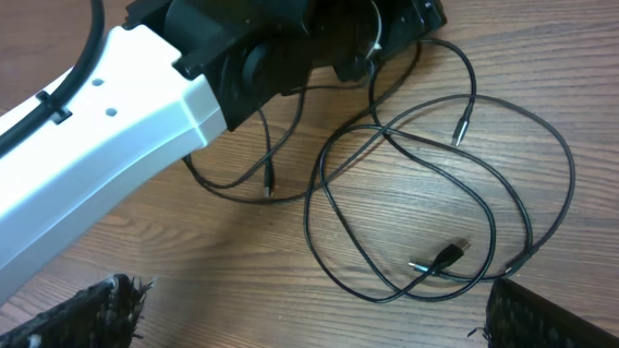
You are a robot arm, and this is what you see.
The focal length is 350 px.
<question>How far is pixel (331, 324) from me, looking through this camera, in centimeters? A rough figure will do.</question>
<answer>42</answer>
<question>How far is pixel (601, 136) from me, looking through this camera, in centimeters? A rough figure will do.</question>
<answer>33</answer>
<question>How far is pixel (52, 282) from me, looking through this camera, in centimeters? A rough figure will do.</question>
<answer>60</answer>
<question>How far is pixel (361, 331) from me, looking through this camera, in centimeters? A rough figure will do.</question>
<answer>41</answer>
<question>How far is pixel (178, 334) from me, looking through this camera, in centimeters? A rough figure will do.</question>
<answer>50</answer>
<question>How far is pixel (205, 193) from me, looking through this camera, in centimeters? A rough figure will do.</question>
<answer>50</answer>
